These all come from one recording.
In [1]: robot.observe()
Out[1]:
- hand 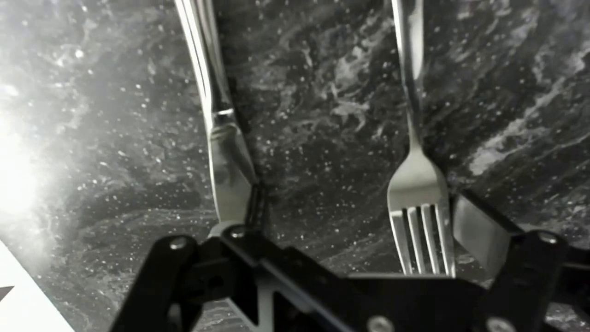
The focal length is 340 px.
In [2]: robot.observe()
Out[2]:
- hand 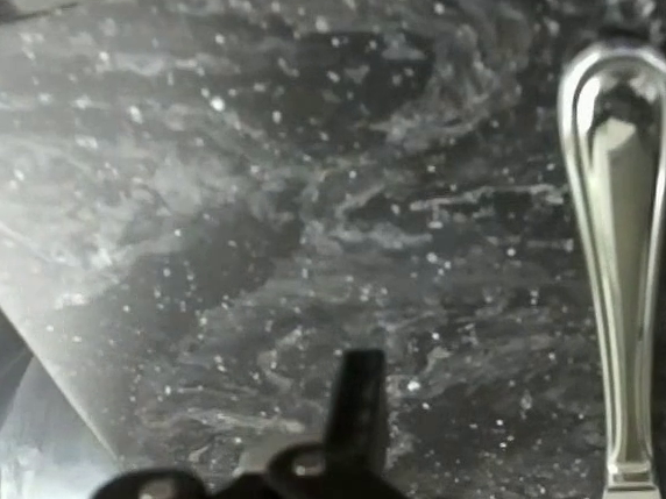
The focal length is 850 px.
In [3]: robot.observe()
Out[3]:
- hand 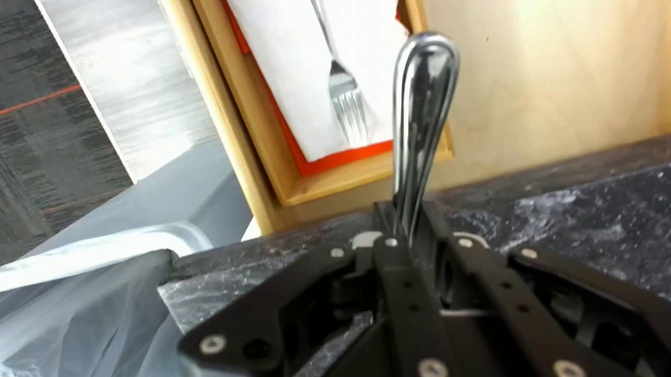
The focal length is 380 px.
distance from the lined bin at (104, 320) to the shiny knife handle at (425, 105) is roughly 30.0 inches
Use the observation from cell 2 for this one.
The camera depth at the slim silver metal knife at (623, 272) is 6.7 inches.
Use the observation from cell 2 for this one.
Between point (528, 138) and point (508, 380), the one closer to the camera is point (528, 138).
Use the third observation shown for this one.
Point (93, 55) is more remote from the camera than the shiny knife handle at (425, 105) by 35.7 inches.
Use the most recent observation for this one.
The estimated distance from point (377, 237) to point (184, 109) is 42.9 inches.
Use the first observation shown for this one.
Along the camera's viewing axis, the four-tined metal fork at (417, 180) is 5.8 inches out.
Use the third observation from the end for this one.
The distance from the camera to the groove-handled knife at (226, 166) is 5.8 inches.
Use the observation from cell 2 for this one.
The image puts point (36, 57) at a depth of 7.2 inches.
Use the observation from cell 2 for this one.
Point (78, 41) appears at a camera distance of 7.0 inches.
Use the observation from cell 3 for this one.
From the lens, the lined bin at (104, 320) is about 27.2 inches away.
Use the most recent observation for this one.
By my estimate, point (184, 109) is 43.0 inches from the camera.
